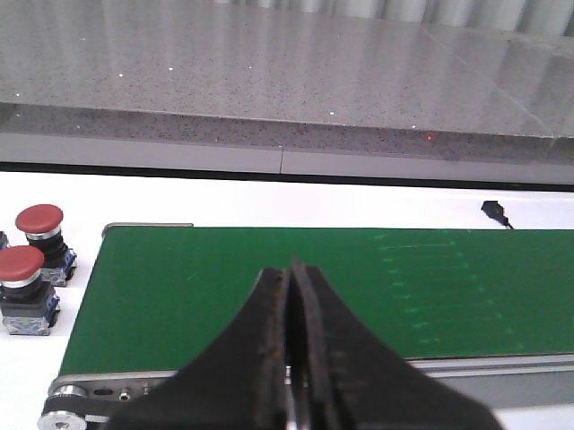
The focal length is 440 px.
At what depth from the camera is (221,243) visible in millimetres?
400

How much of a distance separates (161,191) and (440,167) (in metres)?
0.392

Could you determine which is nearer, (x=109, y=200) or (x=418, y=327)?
(x=418, y=327)

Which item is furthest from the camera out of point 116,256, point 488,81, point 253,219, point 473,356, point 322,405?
point 488,81

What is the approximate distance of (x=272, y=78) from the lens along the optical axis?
0.680 metres

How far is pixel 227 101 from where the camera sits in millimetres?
589

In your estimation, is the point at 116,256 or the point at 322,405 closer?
the point at 322,405

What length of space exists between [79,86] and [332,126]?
334 millimetres

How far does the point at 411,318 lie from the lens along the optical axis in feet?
1.151

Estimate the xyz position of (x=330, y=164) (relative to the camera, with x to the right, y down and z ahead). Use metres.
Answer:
(0.060, -0.043, 0.618)

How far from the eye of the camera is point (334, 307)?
0.093 meters

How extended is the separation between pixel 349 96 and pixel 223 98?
0.616 ft

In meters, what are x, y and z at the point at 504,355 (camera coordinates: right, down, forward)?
(0.162, 0.120, 0.332)

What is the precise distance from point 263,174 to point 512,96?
1.428 feet

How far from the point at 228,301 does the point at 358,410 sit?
300 millimetres

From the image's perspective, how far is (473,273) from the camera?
40.1 cm

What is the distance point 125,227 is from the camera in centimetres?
40.2

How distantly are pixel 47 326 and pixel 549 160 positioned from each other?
0.651 metres

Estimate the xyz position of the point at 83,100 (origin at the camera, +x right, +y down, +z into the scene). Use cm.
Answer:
(-25.1, -11.6, 54.6)

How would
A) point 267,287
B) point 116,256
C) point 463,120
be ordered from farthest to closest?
1. point 463,120
2. point 116,256
3. point 267,287

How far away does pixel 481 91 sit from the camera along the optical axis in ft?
2.379

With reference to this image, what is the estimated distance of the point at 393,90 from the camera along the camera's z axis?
0.691m

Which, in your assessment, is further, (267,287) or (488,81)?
(488,81)
